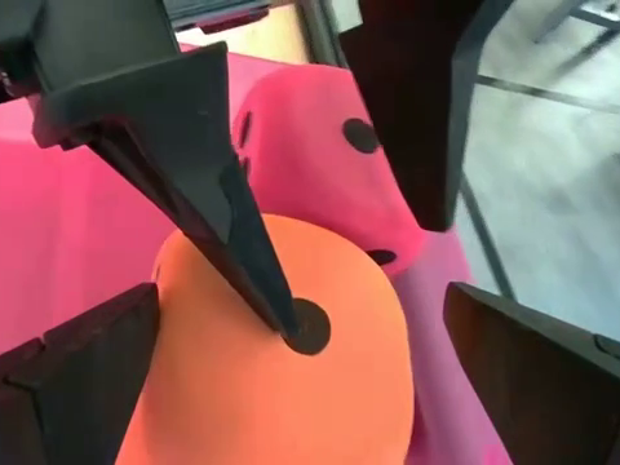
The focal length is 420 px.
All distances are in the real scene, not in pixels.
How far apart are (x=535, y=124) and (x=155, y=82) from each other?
2605 millimetres

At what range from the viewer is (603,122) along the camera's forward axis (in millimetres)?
2705

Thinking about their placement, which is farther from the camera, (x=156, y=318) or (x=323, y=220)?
(x=323, y=220)

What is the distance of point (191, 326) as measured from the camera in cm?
10.9

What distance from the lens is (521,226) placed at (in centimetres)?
188.3

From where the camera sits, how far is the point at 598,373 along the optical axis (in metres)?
0.068

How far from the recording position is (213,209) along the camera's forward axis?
0.091 m

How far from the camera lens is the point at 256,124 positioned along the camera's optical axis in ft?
0.571

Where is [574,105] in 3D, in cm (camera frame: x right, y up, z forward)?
(155.5, 75.4, 263.7)

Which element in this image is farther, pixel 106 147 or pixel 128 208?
pixel 128 208

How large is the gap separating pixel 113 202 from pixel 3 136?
6.0 cm

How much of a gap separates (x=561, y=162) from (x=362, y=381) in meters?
2.527

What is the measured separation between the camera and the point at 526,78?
98.82 inches

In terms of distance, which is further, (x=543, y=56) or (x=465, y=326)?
(x=543, y=56)

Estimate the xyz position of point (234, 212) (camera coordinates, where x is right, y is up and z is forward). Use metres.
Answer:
(-0.017, 0.005, 0.094)

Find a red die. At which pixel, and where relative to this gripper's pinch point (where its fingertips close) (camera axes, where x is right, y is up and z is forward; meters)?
(354,168), offset (0.018, 0.043, 0.055)

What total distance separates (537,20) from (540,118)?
3.336 feet

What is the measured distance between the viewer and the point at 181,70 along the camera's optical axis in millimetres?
77
